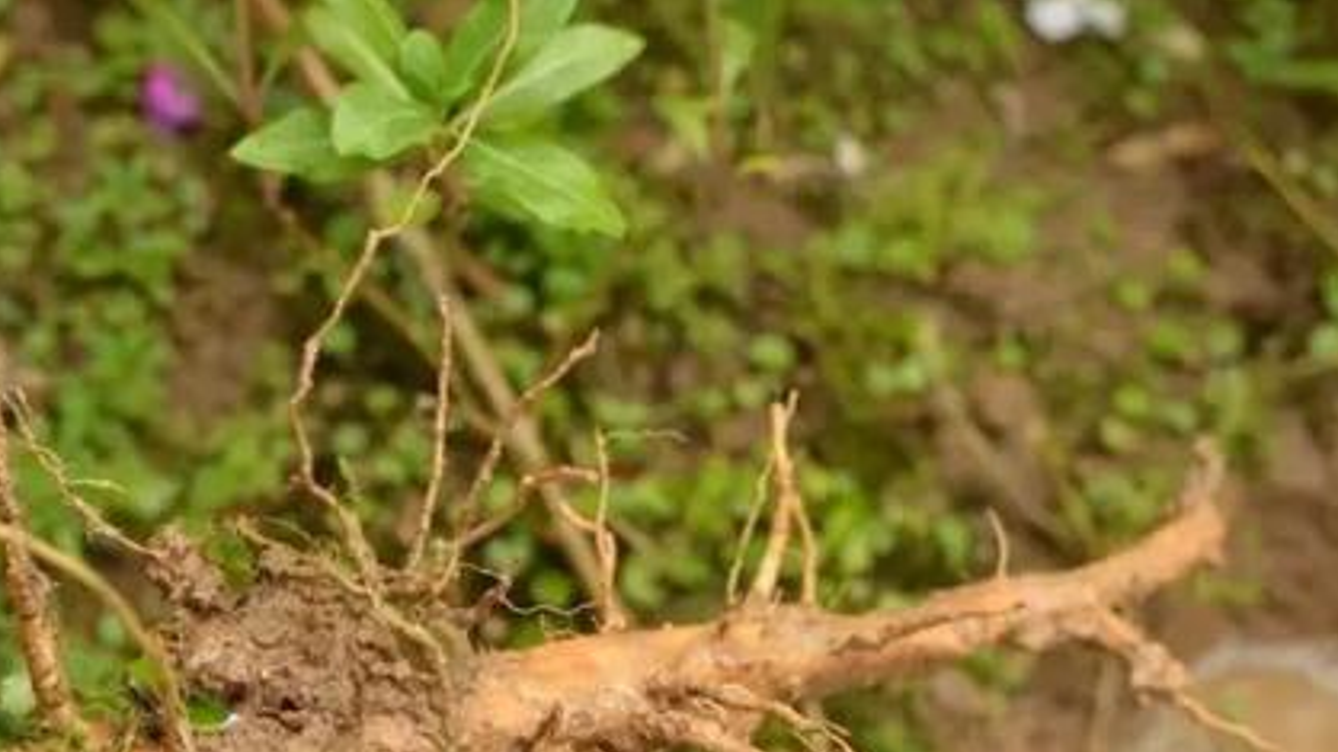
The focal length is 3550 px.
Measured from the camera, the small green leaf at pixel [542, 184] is 607 mm away.
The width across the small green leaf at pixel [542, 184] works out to 14 mm.
